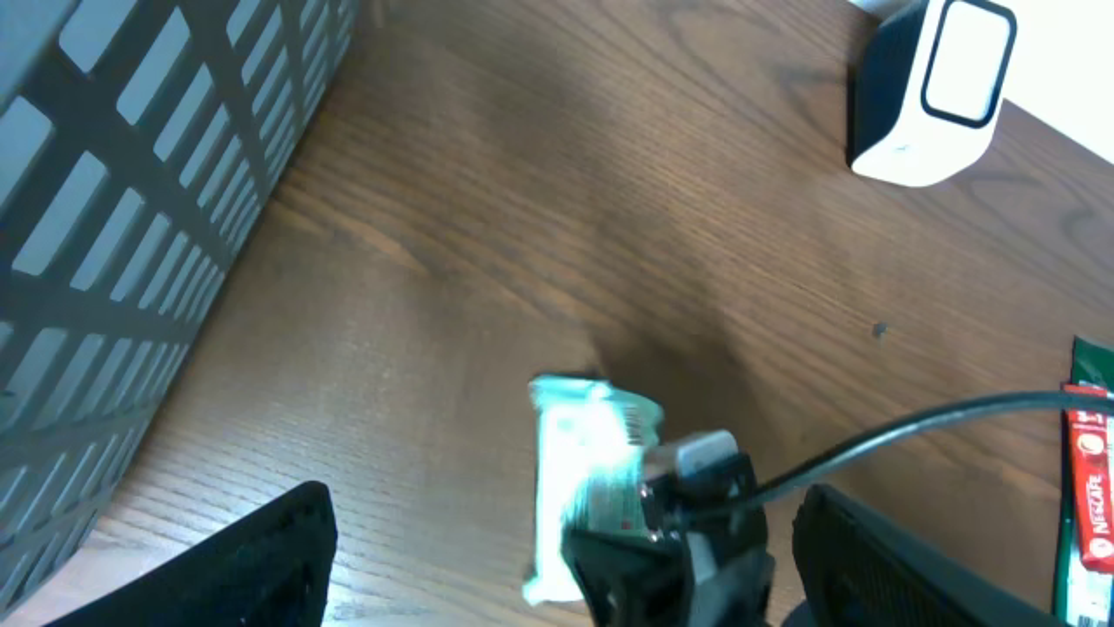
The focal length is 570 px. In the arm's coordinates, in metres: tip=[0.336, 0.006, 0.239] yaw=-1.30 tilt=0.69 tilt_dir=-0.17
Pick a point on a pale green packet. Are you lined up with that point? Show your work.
Pale green packet: at (597, 420)
Where the gripper would land, going straight down: (416, 434)
Offset right in the picture: about 0.104 m
Offset up in the picture: about 0.008 m
Picture right, in the arm's axes = (cos(yaw), sin(yaw)) = (cos(-1.30), sin(-1.30)) = (0.267, -0.964)
Picture up, in the arm's axes = (-sin(yaw), cos(yaw)) = (0.964, 0.267)
Move = offset right * picture right + offset up * picture up = 0.104 * (0.267, -0.964) + 0.008 * (0.964, 0.267) = (0.035, -0.098) m
New position = tip + move = (0.336, 0.006) + (0.035, -0.098) = (0.371, -0.092) m
Distance to move = sqrt(0.035^2 + (-0.098)^2) = 0.104 m
Lined up (within 0.02 m)? 0.104 >= 0.02, so no
